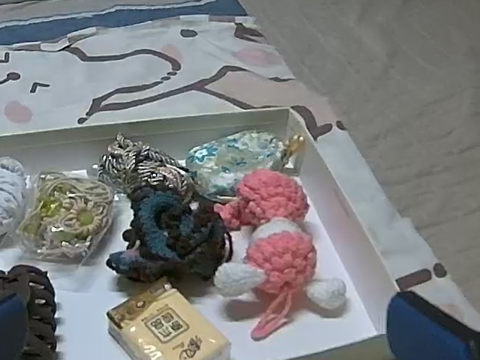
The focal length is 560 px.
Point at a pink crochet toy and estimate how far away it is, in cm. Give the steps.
Pixel: (272, 205)
Edge pixels: (215, 274), (308, 233)
Apparent span = sqrt((308 - 215)^2 + (274 - 233)^2) = 102 px
Physical span: about 7.4 cm
Distance from the camera = focal length * physical span / apparent span = 560 * 7.4 / 102 = 40.6 cm
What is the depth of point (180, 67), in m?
0.690
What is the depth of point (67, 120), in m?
0.602
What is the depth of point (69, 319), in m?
0.396
